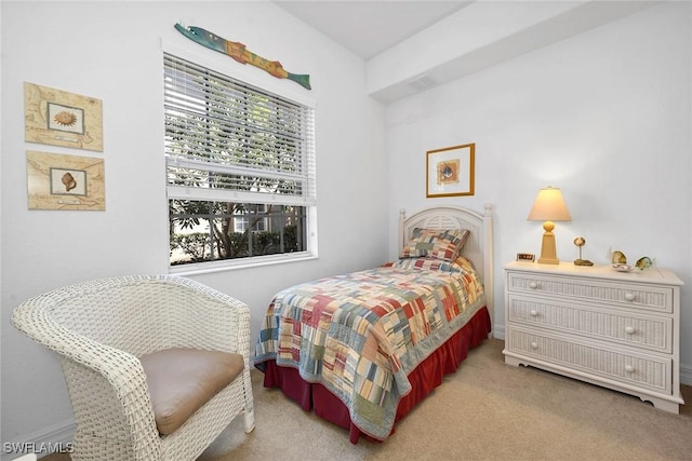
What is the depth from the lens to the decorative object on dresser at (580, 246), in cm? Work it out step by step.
Edge pixels: (582, 236), (582, 266)
Actual size across the view ≈ 22.4 cm
Size in the image = 266 − 236 = 30 px
Focal length ≈ 290 px
Depth = focal length × actual size ÷ size in the image = 290 × 22.4 ÷ 30 = 216.5 cm
